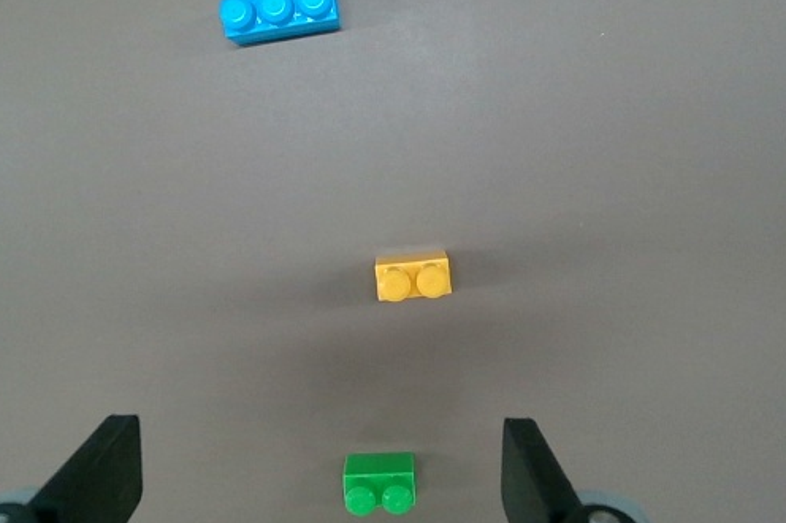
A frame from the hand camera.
(1) To tow the block at (282, 11) farther from the small orange-yellow plastic two-stud brick at (406, 276), which way should the robot drag it, right or left?
Solution: Left.
(2) Numbering them 1 and 2 from the left in this photo, which gets number 1, the block at (282, 11) or the small orange-yellow plastic two-stud brick at (406, 276)?
Solution: The block.
